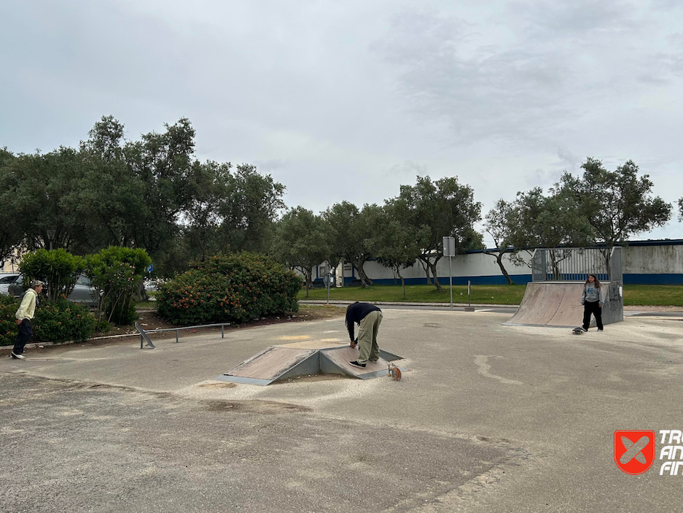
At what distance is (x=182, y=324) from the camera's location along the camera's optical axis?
697 inches

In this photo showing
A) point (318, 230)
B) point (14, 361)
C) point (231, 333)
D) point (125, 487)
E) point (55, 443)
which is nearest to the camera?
point (125, 487)

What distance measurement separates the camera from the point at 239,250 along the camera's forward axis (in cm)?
2920

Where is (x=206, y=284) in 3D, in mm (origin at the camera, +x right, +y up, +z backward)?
(-4387, -900, -18431)

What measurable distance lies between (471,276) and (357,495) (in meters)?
49.5

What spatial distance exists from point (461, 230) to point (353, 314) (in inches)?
1171

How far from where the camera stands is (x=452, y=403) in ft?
23.8

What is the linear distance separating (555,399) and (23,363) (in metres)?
9.82

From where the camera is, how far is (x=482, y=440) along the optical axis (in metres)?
5.63

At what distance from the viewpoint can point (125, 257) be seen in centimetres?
1652

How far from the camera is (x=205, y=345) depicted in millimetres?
13783

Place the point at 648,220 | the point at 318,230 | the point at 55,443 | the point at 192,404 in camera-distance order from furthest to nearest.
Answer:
the point at 318,230, the point at 648,220, the point at 192,404, the point at 55,443

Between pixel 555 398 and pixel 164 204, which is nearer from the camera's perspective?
pixel 555 398

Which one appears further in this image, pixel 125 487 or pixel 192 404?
pixel 192 404

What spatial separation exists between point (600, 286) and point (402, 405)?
1190 cm

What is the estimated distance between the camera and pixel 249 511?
382 centimetres

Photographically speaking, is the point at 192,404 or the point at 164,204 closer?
the point at 192,404

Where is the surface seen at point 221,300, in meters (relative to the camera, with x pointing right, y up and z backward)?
(-3.83, -1.39, -18.05)

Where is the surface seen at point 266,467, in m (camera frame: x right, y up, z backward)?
(-0.62, -1.74, -4.72)

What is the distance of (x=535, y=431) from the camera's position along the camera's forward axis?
19.5ft

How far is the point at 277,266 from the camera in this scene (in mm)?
20847

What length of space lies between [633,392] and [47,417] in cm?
737

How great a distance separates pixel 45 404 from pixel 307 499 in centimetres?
483
